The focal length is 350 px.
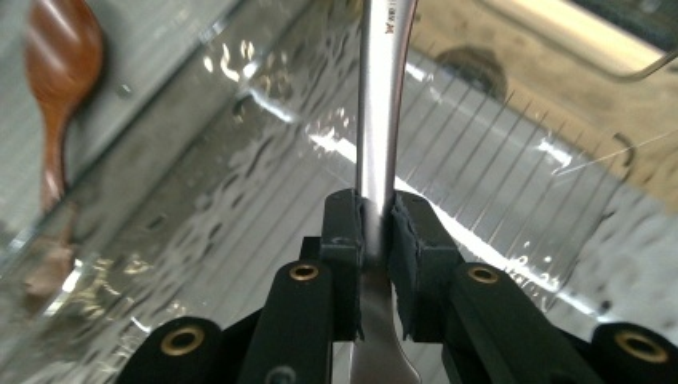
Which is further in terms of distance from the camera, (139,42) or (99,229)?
(139,42)

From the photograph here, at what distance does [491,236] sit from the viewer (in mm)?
173

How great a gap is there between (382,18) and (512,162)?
128mm

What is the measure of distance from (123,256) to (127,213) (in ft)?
0.072

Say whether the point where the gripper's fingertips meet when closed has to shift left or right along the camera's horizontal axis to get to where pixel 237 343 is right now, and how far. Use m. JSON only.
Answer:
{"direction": "left", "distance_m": 0.027}

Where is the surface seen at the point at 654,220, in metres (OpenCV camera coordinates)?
(0.141, 0.013, 0.154)

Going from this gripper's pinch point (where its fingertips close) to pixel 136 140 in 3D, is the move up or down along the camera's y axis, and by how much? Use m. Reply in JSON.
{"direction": "up", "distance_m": 0.023}

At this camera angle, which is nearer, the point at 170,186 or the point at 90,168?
the point at 90,168

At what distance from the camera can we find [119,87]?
0.193 meters

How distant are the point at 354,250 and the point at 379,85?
0.042 meters

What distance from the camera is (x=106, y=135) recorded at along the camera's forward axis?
0.187 meters

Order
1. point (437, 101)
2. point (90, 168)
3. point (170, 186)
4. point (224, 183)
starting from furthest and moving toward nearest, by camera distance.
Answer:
1. point (437, 101)
2. point (224, 183)
3. point (170, 186)
4. point (90, 168)

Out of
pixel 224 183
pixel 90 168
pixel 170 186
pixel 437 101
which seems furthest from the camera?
pixel 437 101

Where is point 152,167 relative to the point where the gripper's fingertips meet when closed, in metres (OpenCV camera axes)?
(-0.074, -0.015, 0.009)

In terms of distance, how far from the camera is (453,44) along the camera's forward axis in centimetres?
18.8

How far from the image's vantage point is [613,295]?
13.5 cm

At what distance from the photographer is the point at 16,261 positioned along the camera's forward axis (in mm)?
100

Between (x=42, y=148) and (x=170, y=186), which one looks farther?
(x=42, y=148)

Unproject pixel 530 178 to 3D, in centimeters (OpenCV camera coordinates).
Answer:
(9.8, -0.7, 17.8)

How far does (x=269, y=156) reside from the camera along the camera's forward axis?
17.7cm

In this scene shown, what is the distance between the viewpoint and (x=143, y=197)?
12.6 cm

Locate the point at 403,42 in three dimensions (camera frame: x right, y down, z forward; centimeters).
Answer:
(1.6, -3.7, 8.5)

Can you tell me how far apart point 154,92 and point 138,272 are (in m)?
0.081

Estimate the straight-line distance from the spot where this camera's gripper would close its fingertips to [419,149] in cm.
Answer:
8.2

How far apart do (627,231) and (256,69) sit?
176 millimetres

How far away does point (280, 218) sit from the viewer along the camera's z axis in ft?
0.573

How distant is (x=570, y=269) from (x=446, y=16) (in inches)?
5.58
